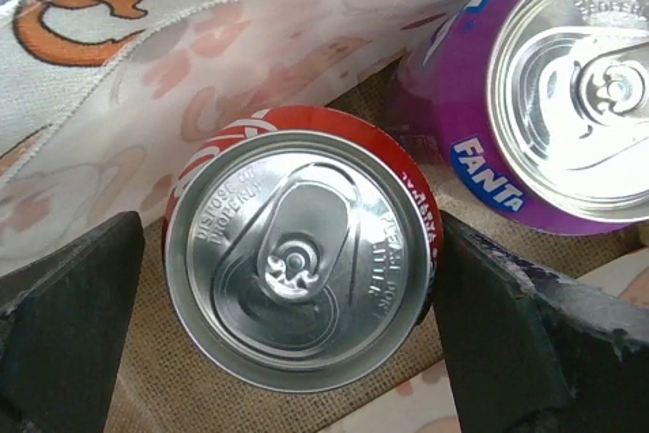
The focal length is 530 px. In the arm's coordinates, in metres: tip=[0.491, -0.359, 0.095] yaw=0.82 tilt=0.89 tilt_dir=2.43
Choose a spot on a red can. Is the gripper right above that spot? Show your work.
Red can: pixel (302, 237)
Going straight down, the gripper lands at: (280, 220)
Error right in the image ≈ 0.007 m
Error up in the image ≈ 0.001 m
Image right, in the arm's axes = (cos(yaw), sin(yaw)) = (cos(0.82), sin(0.82)) = (0.682, 0.731)
Image up, in the arm's axes = (-sin(yaw), cos(yaw)) = (-0.731, 0.682)
Move = error right · image right + error up · image up = 0.007 · (0.682, 0.731) + 0.001 · (-0.731, 0.682) = (0.004, 0.006) m
Target = tip + move = (0.491, -0.359) + (0.004, 0.006) = (0.495, -0.353) m
Length of the move = √(0.004² + 0.006²) = 0.007 m
Lined up (within 0.02 m)? 0.007 < 0.02, so yes
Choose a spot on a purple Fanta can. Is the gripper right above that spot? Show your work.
Purple Fanta can: pixel (562, 94)
Going straight down, the gripper lands at: (280, 220)
Error right in the image ≈ 0.061 m
Error up in the image ≈ 0.030 m
Image right, in the arm's axes = (cos(yaw), sin(yaw)) = (cos(0.82), sin(0.82)) = (0.682, 0.731)
Image up, in the arm's axes = (-sin(yaw), cos(yaw)) = (-0.731, 0.682)
Move = error right · image right + error up · image up = 0.061 · (0.682, 0.731) + 0.030 · (-0.731, 0.682) = (0.020, 0.065) m
Target = tip + move = (0.491, -0.359) + (0.020, 0.065) = (0.511, -0.294) m
Length of the move = √(0.020² + 0.065²) = 0.068 m
Lined up (within 0.02 m)? 0.068 ≥ 0.02, so no
